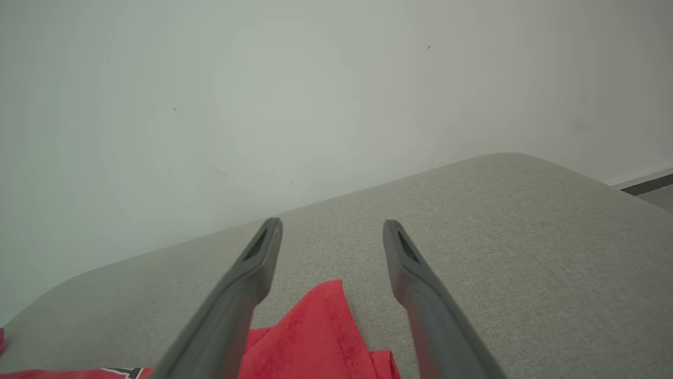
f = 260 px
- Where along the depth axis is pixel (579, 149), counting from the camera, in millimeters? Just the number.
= 634
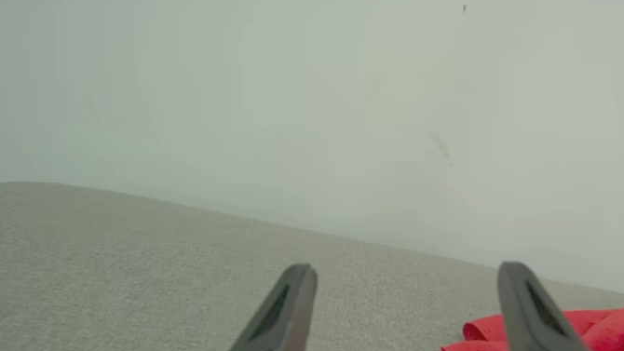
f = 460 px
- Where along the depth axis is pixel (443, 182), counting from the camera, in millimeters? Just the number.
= 598
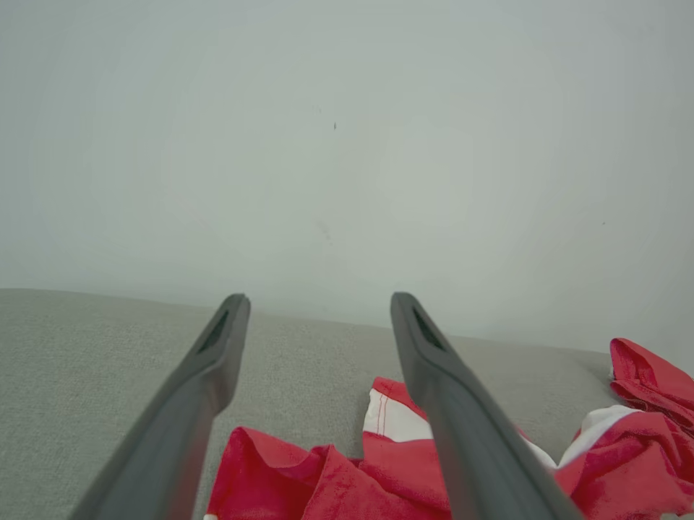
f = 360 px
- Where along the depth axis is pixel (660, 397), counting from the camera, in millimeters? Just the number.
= 447
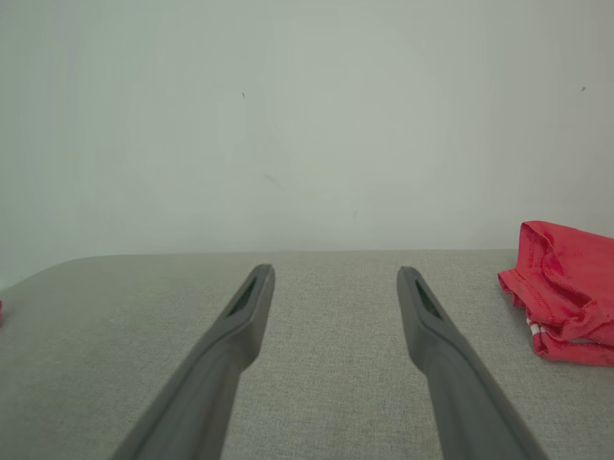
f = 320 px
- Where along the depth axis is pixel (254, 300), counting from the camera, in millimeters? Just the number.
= 92
